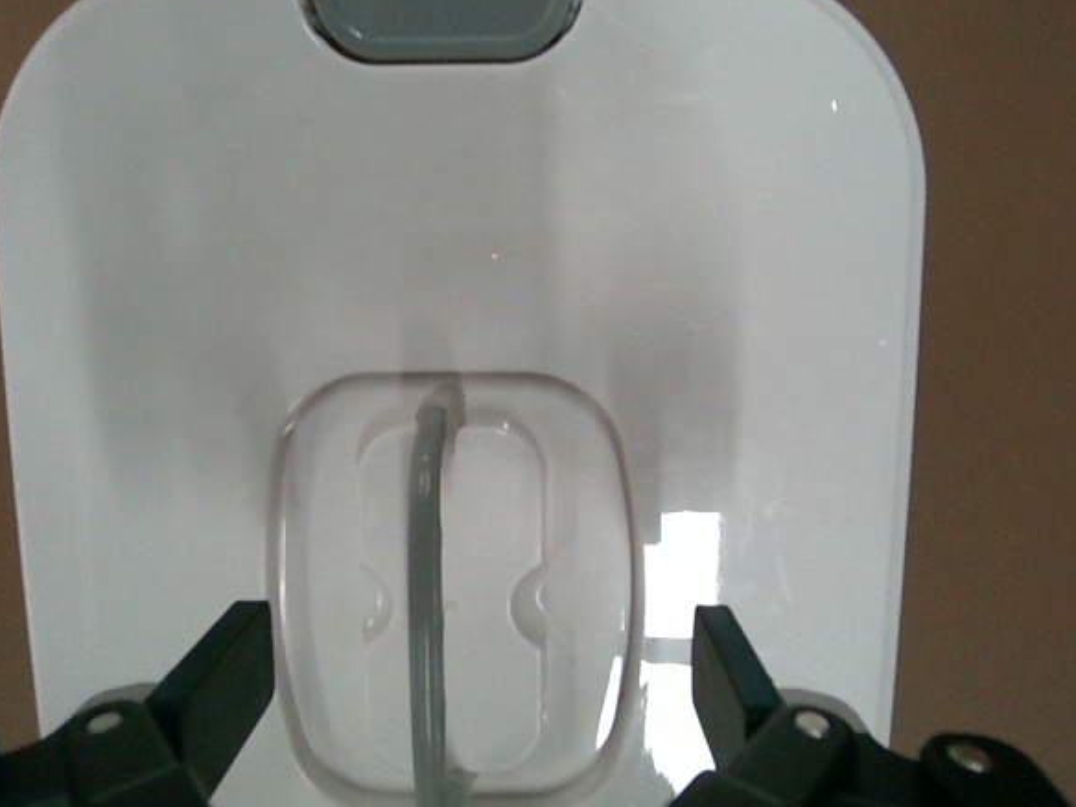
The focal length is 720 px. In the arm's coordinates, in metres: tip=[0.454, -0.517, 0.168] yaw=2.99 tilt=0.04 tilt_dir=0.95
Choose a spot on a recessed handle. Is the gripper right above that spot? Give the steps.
Recessed handle: pixel (435, 605)
Spot straight below the gripper: (489, 597)
Offset right in the image ≈ -0.014 m
Offset up in the image ≈ -0.002 m
Image right, in the arm's axes = (cos(yaw), sin(yaw)) = (cos(2.99), sin(2.99)) = (-0.989, 0.151)
Image up, in the arm's axes = (-sin(yaw), cos(yaw)) = (-0.151, -0.989)
Move = offset right × image right + offset up × image up = -0.014 × (-0.989, 0.151) + (-0.002) × (-0.151, -0.989) = (0.014, 0.000) m
Target = tip + move = (0.454, -0.517) + (0.014, 0.000) = (0.468, -0.517) m
Distance to move = √(0.014² + 0.000²) = 0.014 m
Lined up (within 0.02 m)? 0.014 < 0.02, so yes
